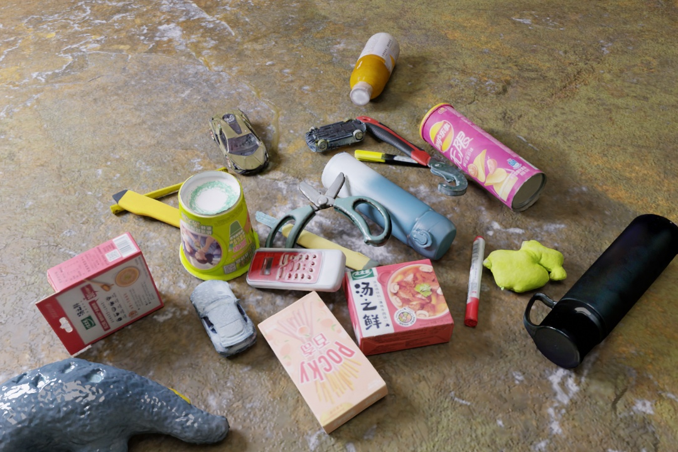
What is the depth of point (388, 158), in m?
0.928
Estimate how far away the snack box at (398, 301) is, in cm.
72.0
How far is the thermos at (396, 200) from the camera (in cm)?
82.3
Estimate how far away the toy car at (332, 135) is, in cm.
96.9
